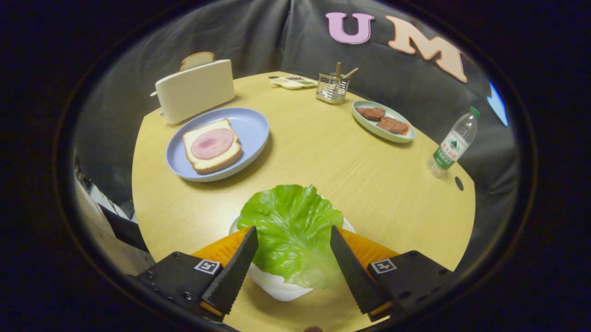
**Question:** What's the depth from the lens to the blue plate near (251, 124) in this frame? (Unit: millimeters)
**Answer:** Roughly 296 mm.

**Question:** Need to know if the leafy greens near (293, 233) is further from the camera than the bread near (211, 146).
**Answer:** No.

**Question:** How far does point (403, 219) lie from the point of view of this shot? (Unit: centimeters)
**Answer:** 20.2 cm from the camera.

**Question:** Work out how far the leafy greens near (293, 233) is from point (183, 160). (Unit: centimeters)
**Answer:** It's about 24.5 cm.

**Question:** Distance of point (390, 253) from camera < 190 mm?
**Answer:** Yes.

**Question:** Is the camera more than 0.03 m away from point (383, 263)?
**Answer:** Yes.

